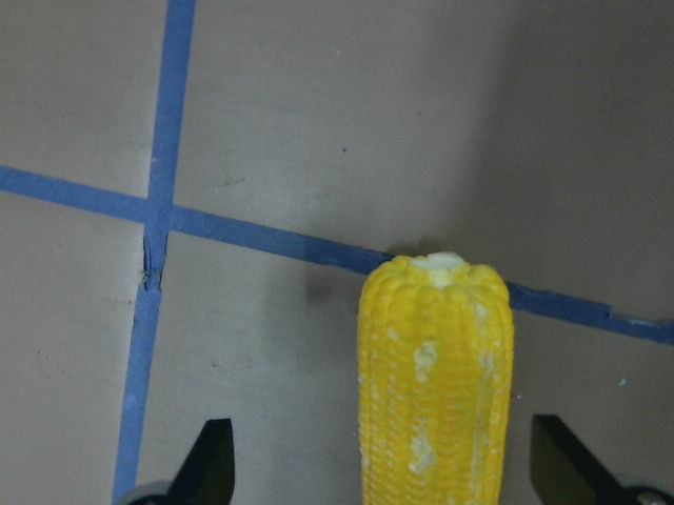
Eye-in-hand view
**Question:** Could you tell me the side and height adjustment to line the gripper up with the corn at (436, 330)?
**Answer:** About 1.5cm to the right and 3.8cm up.

